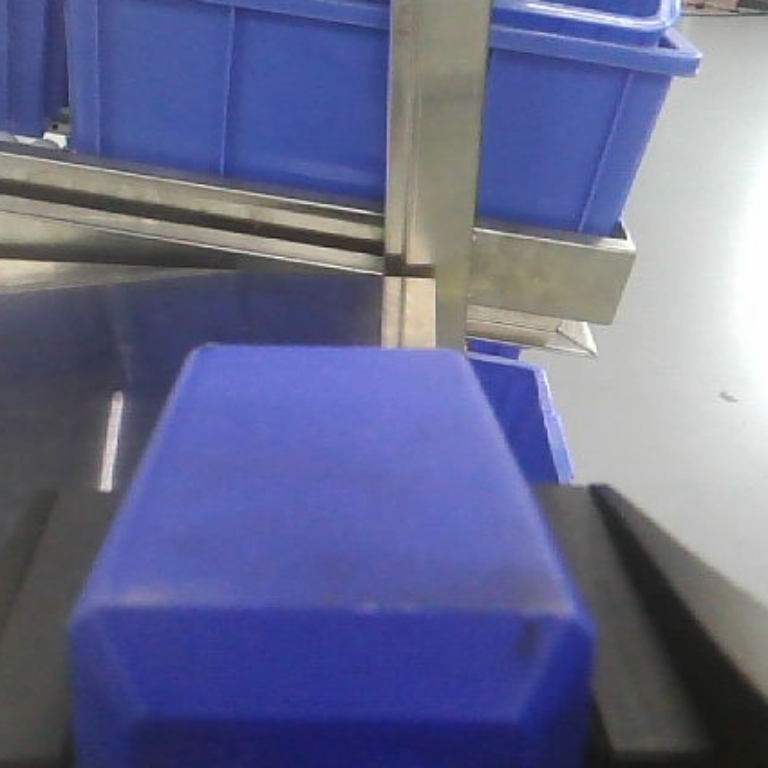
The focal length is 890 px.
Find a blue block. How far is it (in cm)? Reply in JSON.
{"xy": [329, 586], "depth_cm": 7.2}
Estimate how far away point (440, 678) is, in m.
0.067
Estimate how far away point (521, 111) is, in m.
0.681
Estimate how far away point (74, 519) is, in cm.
10.0
